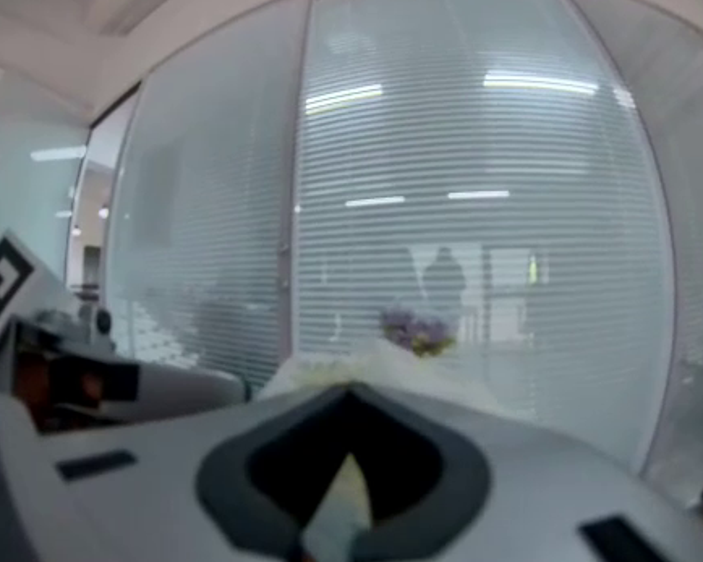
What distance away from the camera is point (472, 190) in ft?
1.689

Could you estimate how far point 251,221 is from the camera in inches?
25.88

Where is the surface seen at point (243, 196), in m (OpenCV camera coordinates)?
(-0.324, -0.252, 0.668)

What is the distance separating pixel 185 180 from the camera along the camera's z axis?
741 millimetres

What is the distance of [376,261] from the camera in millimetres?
571

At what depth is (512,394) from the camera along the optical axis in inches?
19.14

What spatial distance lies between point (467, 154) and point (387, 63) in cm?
37.9

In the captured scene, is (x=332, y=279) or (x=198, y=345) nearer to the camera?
(x=332, y=279)

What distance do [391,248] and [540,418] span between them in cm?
55.8

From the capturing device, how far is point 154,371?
0.291 ft

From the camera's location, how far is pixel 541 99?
1.489 feet

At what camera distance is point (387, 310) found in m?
0.477

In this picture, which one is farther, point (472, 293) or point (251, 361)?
point (251, 361)

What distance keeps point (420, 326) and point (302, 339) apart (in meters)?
0.323

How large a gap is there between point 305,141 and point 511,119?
55.8 centimetres

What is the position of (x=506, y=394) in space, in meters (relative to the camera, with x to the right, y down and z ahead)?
(0.361, 0.268, 0.490)
